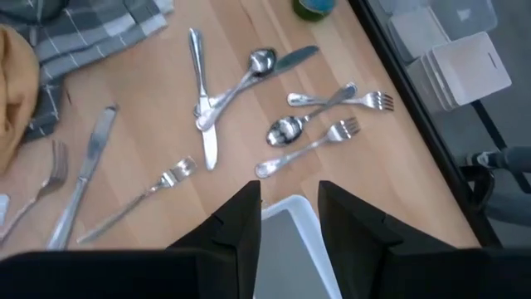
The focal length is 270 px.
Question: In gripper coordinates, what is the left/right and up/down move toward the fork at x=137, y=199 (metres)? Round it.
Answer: To center the fork at x=137, y=199 on the tool axis, the gripper moves 0.18 m to the left and 0.13 m down.

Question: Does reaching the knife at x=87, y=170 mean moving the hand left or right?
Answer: That's left.

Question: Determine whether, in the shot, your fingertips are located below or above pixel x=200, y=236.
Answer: In the shot, the fingertips are above pixel x=200, y=236.

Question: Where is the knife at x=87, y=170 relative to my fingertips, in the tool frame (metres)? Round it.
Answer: You'd move 0.24 m to the left, 0.09 m down and 0.22 m forward.

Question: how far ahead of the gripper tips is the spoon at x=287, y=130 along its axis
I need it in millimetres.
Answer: Still 295 mm.

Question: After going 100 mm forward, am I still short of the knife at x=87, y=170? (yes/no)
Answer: Yes.

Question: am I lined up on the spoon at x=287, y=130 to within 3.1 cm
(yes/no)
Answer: No.

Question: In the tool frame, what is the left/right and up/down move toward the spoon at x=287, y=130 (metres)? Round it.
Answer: The in-plane displacement from the gripper axis to the spoon at x=287, y=130 amounts to 0.02 m to the right and 0.06 m down.

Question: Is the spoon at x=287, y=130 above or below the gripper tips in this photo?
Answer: The spoon at x=287, y=130 appears above the gripper tips in the photo.

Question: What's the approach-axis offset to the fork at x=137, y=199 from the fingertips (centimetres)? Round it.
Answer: It's 21 cm.

